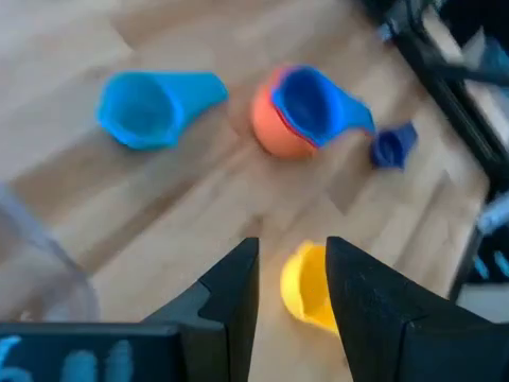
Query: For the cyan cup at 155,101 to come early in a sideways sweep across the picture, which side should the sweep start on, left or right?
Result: left
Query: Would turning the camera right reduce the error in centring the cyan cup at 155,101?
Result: no
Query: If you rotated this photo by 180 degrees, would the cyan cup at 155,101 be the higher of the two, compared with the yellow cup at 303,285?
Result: no
